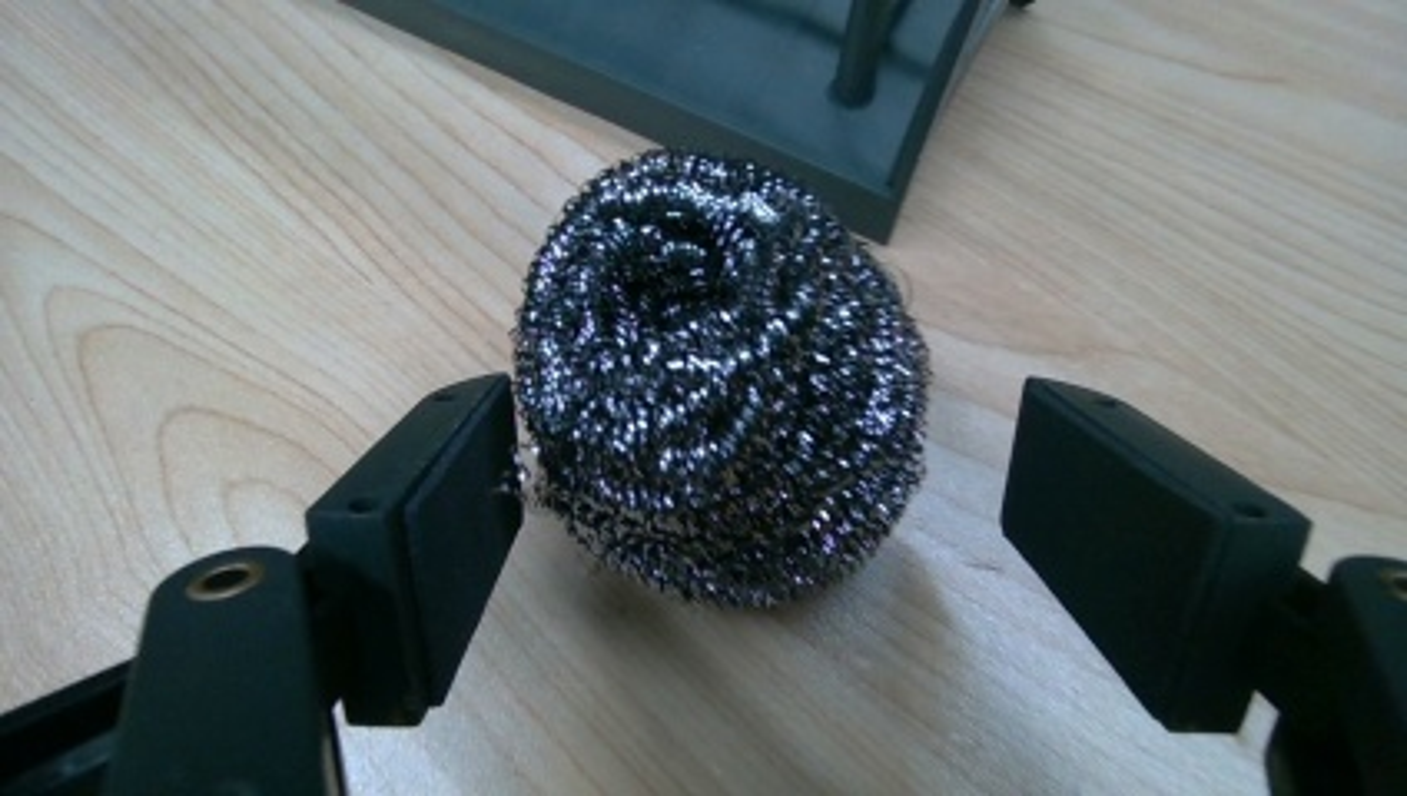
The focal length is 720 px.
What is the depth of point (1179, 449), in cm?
7.5
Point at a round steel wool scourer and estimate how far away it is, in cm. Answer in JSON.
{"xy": [721, 356], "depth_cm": 7.7}
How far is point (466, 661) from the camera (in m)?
0.115
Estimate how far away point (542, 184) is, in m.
0.160
